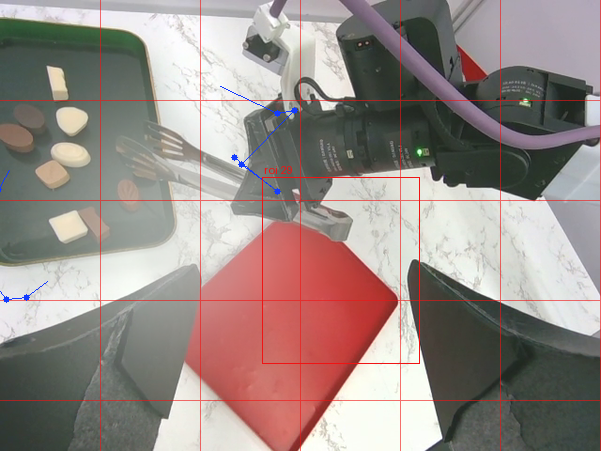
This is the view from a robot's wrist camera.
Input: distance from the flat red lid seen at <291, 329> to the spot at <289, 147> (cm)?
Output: 23.6
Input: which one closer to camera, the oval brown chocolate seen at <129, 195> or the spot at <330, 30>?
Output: oval brown chocolate seen at <129, 195>
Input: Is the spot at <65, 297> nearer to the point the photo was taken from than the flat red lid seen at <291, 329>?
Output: Yes
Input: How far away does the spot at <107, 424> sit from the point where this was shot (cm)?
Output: 8.1
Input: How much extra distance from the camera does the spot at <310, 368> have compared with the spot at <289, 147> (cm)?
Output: 13.3
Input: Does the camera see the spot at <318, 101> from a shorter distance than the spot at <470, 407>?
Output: No
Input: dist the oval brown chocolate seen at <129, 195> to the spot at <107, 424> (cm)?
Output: 37.9
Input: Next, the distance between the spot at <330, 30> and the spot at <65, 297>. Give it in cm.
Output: 61.8
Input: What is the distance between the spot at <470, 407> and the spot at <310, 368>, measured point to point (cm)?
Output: 36.3
